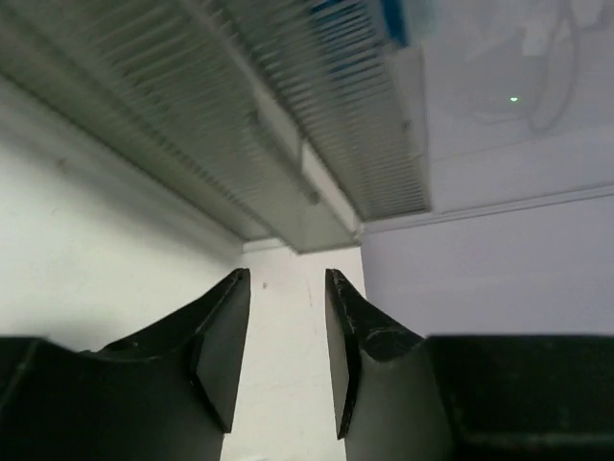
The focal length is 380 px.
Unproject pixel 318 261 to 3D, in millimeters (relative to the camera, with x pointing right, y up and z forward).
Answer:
(25, -36, 498)

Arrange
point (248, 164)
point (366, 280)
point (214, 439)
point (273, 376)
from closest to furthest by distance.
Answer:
point (214, 439) < point (248, 164) < point (273, 376) < point (366, 280)

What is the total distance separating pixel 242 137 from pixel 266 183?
0.037 m

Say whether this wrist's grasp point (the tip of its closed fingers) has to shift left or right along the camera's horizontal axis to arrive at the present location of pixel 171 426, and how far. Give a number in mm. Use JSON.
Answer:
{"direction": "left", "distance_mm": 18}

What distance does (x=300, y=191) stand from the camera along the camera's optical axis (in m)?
0.209

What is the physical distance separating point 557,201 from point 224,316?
2.341 feet

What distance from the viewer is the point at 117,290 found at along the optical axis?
0.203 metres

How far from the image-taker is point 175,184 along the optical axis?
9.34 inches

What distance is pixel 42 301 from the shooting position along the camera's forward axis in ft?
0.543

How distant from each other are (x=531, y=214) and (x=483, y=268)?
125 millimetres

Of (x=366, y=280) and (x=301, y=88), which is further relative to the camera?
(x=366, y=280)

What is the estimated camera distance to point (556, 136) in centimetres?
62.4

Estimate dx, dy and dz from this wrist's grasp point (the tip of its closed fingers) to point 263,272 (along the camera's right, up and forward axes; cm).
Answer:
(-2.9, -1.9, 20.5)

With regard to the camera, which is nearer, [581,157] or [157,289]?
[157,289]

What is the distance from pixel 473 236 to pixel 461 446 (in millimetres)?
723

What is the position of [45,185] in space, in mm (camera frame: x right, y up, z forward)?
(-120, 23, 176)

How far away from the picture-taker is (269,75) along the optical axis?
0.147m

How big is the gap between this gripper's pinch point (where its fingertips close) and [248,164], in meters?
0.068

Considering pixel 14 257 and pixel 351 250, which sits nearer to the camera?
pixel 14 257

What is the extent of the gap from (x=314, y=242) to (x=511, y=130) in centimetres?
49.6

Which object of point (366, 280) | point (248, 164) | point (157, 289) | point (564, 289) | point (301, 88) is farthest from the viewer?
point (366, 280)

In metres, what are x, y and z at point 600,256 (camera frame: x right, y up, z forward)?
(0.486, -0.037, 0.603)

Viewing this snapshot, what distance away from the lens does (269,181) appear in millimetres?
202

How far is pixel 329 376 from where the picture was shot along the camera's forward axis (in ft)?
1.530

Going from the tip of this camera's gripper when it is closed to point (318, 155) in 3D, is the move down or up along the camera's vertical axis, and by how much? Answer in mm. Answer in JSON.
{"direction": "up", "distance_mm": 59}

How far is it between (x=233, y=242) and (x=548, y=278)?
1.875 feet

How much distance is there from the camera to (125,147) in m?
0.200
